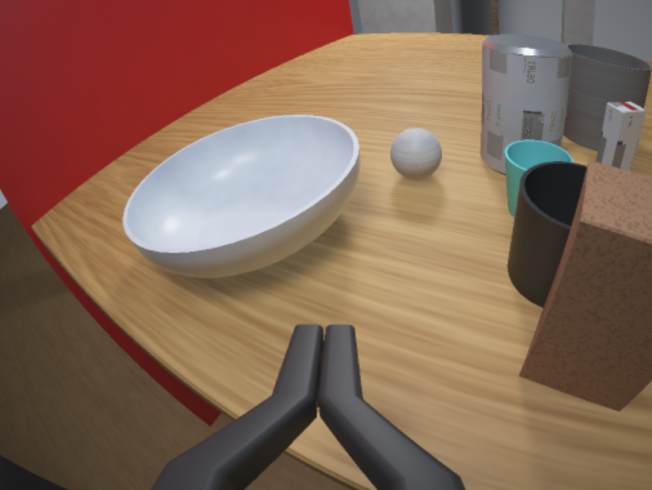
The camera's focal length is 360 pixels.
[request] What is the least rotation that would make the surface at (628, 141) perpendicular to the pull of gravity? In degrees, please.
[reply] 90 degrees
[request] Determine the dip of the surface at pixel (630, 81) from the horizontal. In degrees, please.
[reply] 89 degrees
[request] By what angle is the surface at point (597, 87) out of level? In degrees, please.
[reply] 89 degrees
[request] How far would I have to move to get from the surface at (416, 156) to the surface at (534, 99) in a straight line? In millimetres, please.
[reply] 100 mm
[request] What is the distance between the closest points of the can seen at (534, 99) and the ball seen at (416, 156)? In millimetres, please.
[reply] 40 mm
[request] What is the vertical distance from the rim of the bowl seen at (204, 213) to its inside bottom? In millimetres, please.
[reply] 50 mm
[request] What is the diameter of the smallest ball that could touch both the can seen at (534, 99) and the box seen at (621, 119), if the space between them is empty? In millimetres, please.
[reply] 33 mm
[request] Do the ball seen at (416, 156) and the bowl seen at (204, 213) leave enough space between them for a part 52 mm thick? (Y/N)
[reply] N
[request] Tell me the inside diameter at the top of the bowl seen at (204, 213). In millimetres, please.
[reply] 176 mm
